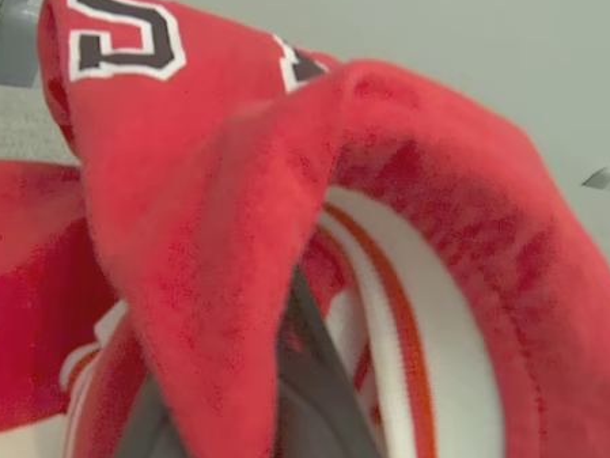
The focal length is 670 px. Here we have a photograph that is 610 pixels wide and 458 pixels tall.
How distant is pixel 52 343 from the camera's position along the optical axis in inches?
4.68

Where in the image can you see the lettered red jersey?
[223, 169]

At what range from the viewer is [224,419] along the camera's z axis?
7.2 cm

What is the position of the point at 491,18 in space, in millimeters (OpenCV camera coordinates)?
(195, -222, 723)

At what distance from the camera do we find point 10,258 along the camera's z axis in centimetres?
12.3

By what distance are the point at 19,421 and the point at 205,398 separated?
5.4 centimetres

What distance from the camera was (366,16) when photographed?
652 millimetres

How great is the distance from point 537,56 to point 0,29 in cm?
60.3

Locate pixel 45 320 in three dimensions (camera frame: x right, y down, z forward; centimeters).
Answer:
(-4.8, 1.7, 12.0)

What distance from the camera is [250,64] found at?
0.402 ft

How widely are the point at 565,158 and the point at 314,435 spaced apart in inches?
41.76

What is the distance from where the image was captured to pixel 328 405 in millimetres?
75

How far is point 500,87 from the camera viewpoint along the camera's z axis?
2.738 feet

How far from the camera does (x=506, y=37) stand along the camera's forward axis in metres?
0.760
